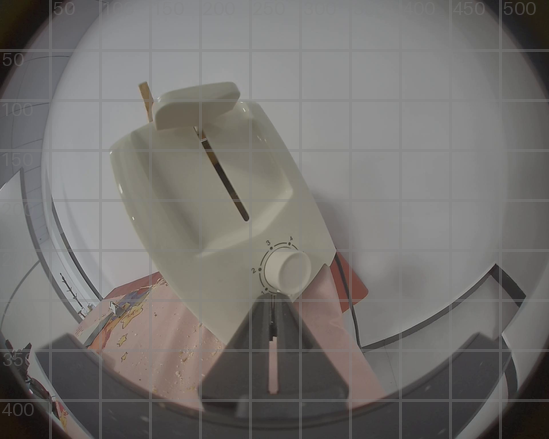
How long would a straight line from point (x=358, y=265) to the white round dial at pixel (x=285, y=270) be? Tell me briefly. approx 30.4 cm
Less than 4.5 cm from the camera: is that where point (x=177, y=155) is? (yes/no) No
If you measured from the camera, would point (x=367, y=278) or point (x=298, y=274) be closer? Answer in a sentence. It looks like point (x=298, y=274) is nearer.
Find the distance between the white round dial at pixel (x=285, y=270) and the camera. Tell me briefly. Somewhere near 8.1 cm.
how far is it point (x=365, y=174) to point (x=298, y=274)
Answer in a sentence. It comes to 24.7 cm.
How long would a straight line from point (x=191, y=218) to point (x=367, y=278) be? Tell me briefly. Close to 38.9 cm.
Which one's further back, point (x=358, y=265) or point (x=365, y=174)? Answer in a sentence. I'd go with point (x=358, y=265).
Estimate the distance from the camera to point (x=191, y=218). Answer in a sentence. The camera is 7.3 cm from point (x=191, y=218).
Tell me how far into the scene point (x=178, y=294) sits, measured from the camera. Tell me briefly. Maybe 6.5 cm.
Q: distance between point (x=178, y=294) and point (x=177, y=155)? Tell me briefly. Around 7.5 cm, point to point.
